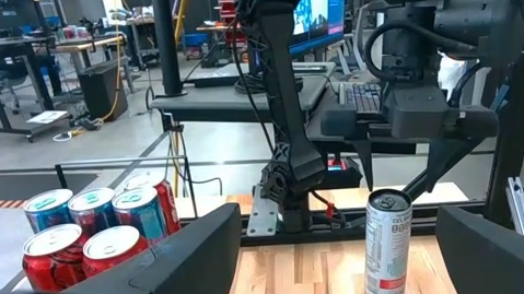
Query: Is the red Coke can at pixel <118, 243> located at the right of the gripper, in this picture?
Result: no
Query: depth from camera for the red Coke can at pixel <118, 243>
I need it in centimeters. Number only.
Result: 37.0
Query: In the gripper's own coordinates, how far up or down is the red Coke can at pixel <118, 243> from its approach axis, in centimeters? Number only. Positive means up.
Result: -15.6
